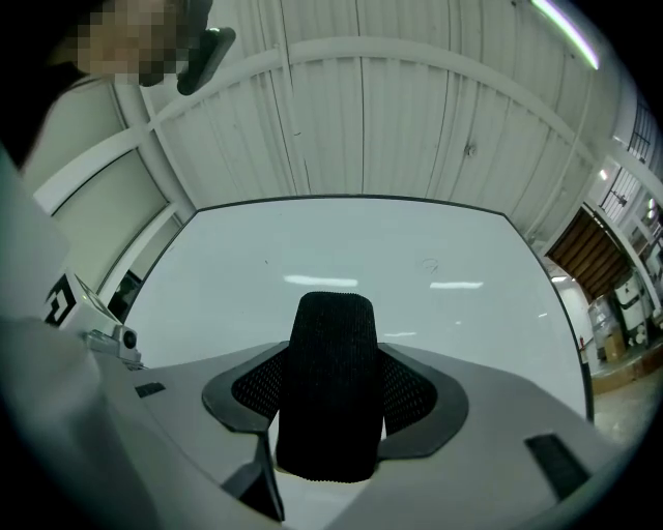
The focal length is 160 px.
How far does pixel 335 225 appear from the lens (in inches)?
14.14

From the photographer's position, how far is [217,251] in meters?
0.337

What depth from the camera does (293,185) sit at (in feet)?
4.844

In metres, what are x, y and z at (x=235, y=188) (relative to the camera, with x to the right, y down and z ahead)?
(-1.067, -0.833, 1.463)

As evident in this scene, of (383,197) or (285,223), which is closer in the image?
(285,223)

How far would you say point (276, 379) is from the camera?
7.3cm

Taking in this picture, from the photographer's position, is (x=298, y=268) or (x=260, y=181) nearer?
(x=298, y=268)

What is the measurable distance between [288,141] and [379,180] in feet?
3.052

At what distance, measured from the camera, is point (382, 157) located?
1.233 m

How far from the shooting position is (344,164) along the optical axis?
1.297m

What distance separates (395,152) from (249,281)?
1.565 metres

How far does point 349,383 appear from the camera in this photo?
72 millimetres

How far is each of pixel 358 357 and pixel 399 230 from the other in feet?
1.055

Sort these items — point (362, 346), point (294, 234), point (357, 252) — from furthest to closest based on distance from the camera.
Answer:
point (294, 234), point (357, 252), point (362, 346)

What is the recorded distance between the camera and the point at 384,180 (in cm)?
140.1

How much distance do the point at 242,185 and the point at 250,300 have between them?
5.629ft

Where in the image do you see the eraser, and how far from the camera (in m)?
(329, 382), 0.073 m

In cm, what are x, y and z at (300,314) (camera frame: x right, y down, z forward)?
(-2.0, 3.1, 9.5)
